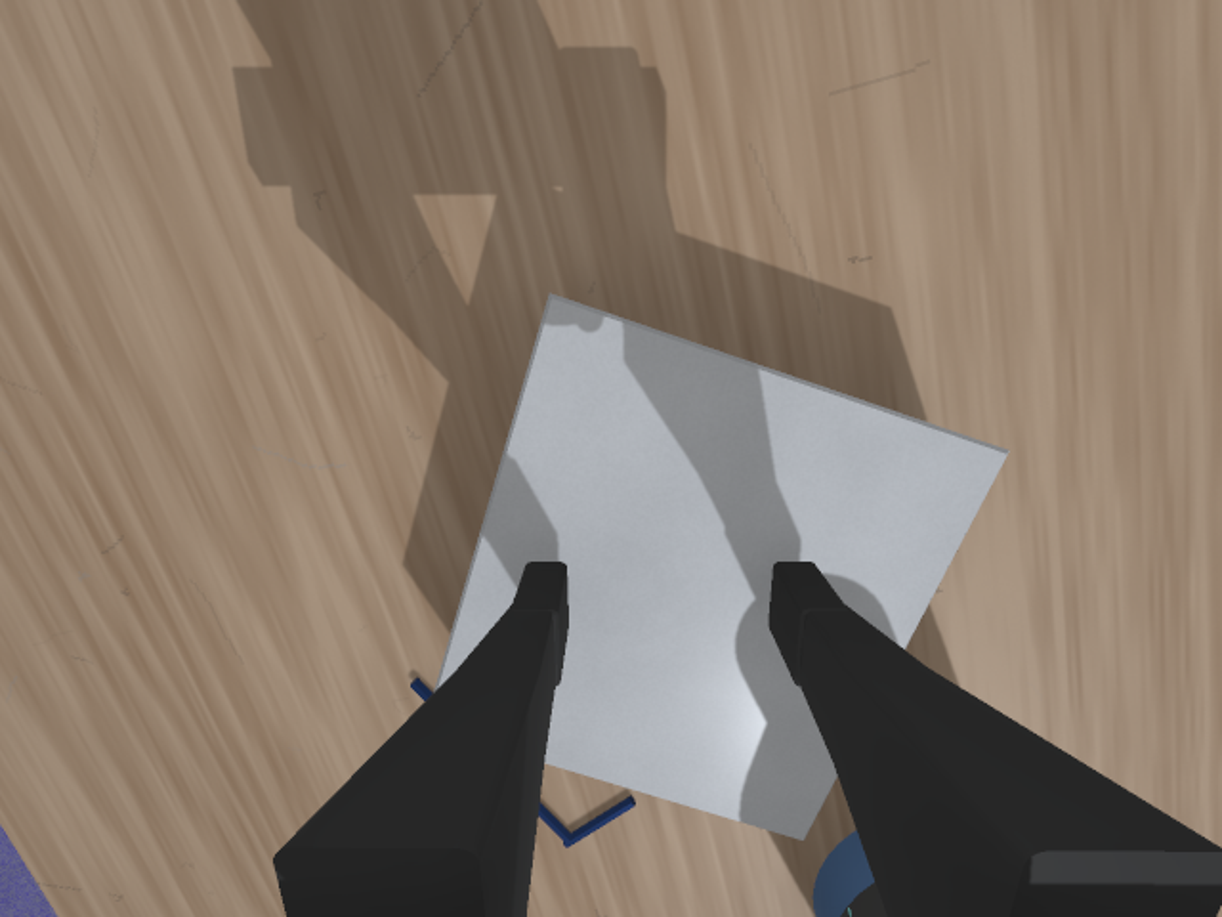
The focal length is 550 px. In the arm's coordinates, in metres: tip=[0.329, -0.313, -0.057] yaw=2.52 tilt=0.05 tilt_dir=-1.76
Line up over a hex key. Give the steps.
Hex key: pixel (547, 812)
Going straight down, the gripper lands at: (667, 585)
Error right in the image: about -0.033 m
Error up in the image: about -0.089 m
Image right, in the arm's axes = (cos(yaw), sin(yaw)) = (cos(2.52), sin(2.52)) = (-0.813, 0.582)
Image up, in the arm's axes = (-sin(yaw), cos(yaw)) = (-0.582, -0.813)
Move = error right * image right + error up * image up = -0.033 * (-0.813, 0.582) + (-0.089) * (-0.582, -0.813) = (0.079, 0.053) m
Goal = tip + move = (0.329, -0.313) + (0.079, 0.053) = (0.408, -0.260) m
Distance to move = sqrt(0.079^2 + 0.053^2) = 0.095 m
Lined up already (within 0.02 m)? 0.095 >= 0.02, so no
